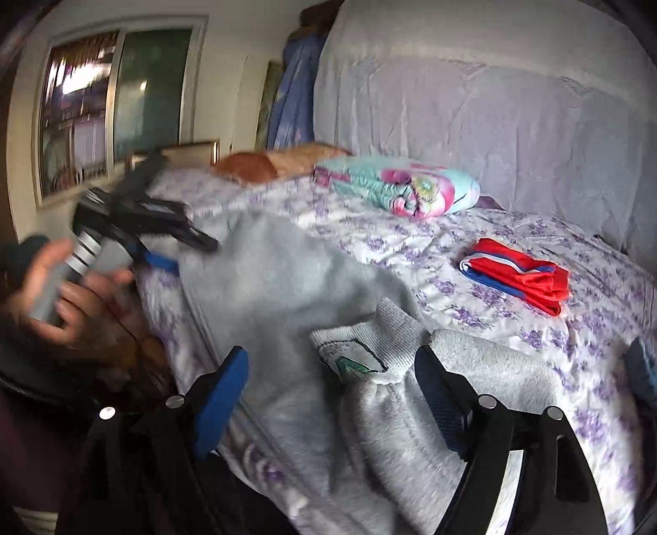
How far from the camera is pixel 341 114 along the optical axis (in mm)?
1120

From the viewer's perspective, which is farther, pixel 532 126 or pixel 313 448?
pixel 532 126

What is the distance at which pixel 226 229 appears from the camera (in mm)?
323

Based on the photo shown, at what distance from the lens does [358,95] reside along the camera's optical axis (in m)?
1.019

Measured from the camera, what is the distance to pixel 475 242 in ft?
1.883

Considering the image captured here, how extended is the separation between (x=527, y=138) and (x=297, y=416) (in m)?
1.003

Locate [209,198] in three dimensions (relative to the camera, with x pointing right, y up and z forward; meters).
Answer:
(-0.308, 0.180, 0.614)

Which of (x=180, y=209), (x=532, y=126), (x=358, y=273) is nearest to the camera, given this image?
(x=180, y=209)

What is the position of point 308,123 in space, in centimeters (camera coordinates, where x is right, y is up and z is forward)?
(-11.8, 84.0, 135.8)

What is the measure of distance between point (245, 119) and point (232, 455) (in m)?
1.954

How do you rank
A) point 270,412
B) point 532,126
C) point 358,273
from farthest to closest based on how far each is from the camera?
point 532,126
point 358,273
point 270,412

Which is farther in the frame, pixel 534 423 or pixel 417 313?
pixel 417 313

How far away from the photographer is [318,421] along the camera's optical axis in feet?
0.526

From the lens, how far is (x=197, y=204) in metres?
0.563

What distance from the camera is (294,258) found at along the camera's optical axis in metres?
0.310

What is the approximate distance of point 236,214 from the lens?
344mm

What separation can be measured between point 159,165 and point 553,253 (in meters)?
0.896

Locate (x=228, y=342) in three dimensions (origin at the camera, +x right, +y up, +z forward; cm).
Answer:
(-9.2, -6.7, 21.9)

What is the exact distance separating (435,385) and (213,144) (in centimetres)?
183.7

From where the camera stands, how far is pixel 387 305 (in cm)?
21.2

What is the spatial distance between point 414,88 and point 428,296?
3.097 ft

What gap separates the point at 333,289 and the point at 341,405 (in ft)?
0.469

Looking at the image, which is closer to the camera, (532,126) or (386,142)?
(532,126)
